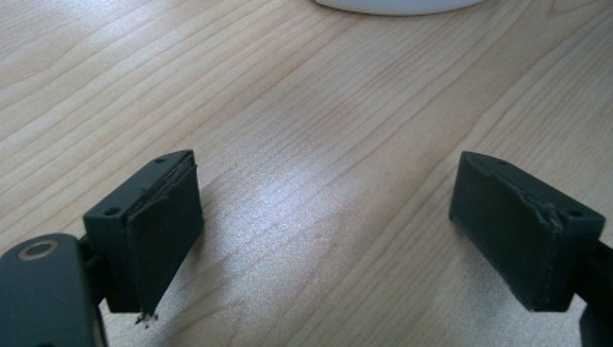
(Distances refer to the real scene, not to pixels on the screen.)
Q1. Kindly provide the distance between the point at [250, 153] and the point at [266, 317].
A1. 2.1 inches

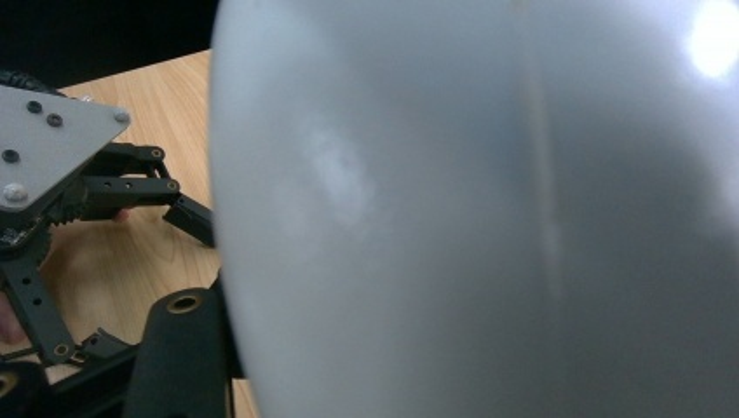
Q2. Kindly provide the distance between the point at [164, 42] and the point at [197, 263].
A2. 39.6 inches

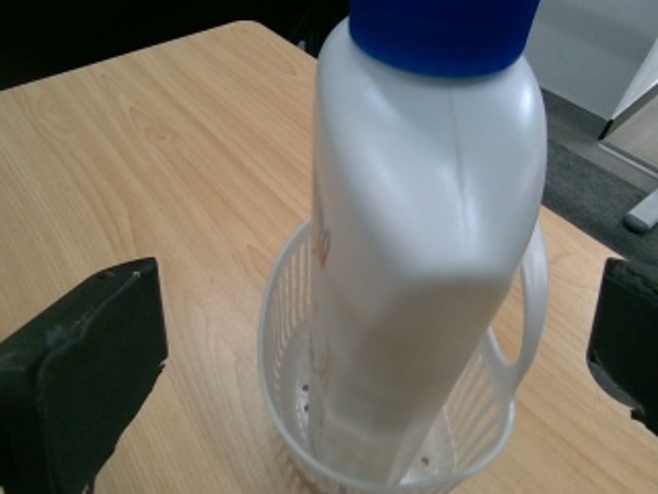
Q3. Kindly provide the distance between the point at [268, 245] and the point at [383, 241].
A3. 9.5 inches

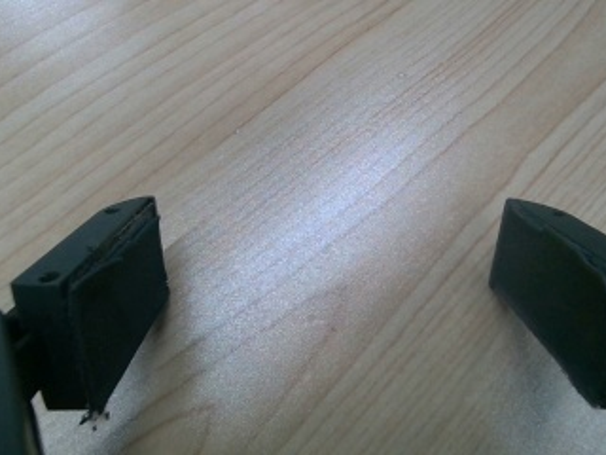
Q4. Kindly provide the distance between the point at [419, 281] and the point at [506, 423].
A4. 1.4 inches

